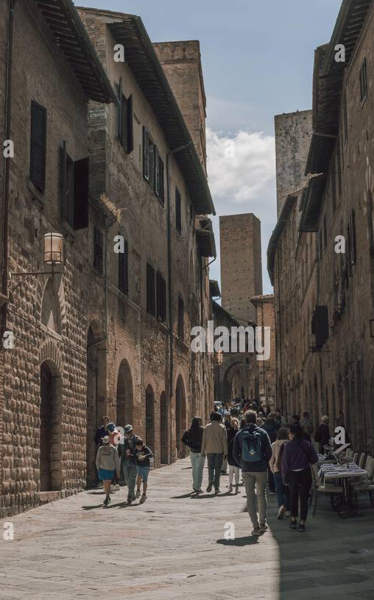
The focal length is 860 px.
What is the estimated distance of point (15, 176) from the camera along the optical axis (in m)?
13.0

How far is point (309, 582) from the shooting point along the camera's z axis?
704 cm

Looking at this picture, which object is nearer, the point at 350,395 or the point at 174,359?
the point at 350,395

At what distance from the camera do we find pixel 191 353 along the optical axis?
31933 millimetres

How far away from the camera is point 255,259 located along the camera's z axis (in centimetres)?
6037

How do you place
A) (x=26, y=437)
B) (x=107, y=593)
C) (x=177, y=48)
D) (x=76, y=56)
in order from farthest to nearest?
(x=177, y=48), (x=76, y=56), (x=26, y=437), (x=107, y=593)

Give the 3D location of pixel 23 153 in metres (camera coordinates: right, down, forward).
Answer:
(-2.50, -2.24, 13.57)

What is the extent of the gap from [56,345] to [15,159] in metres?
3.34

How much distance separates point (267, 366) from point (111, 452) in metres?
44.7

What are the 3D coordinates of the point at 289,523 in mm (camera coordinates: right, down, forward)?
(1384, 3015, 11334)

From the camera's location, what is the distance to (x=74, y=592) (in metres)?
6.90

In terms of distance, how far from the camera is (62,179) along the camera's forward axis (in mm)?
15627

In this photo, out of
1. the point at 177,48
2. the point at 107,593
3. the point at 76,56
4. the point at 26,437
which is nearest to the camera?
the point at 107,593

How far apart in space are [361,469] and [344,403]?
428 inches

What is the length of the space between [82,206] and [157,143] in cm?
933

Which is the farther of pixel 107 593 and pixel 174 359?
pixel 174 359

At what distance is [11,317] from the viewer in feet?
40.6

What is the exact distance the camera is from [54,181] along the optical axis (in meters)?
15.2

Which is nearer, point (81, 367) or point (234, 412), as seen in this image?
point (81, 367)

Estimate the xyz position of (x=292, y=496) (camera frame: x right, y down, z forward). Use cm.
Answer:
(135, 252, 1077)

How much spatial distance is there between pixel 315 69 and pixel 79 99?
9.65m

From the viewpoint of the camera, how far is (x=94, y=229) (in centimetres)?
1797

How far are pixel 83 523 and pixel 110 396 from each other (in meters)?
6.75
